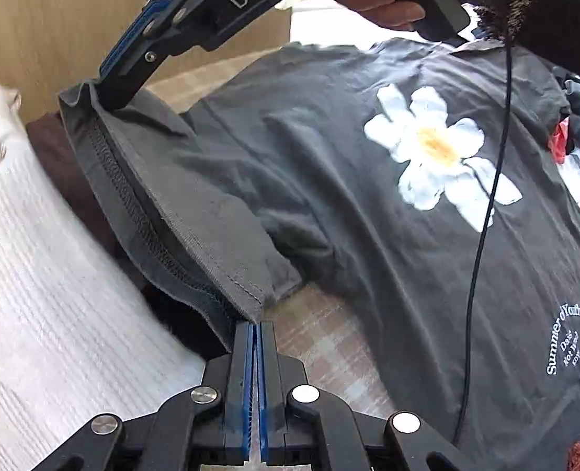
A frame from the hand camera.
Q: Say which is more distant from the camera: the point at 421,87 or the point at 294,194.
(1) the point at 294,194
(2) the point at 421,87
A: 2
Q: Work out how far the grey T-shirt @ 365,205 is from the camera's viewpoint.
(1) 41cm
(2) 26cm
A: 2
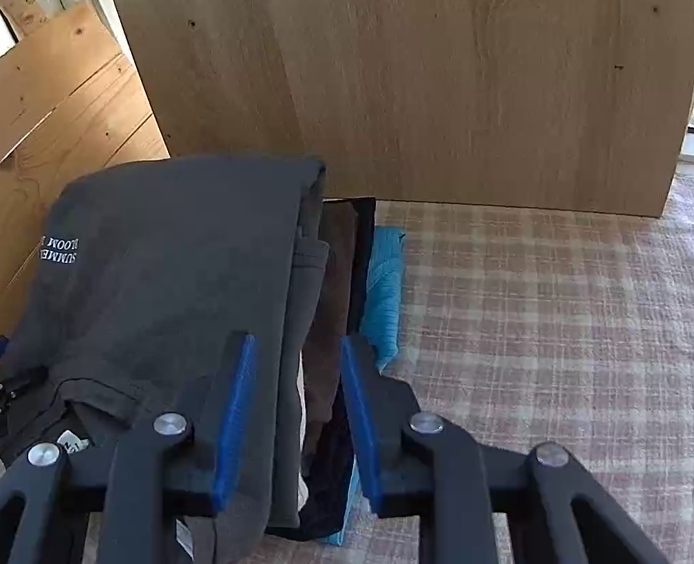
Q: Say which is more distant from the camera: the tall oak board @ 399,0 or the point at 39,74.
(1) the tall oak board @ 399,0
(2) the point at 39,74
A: 2
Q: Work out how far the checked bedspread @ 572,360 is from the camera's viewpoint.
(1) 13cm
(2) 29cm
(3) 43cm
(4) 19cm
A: 2
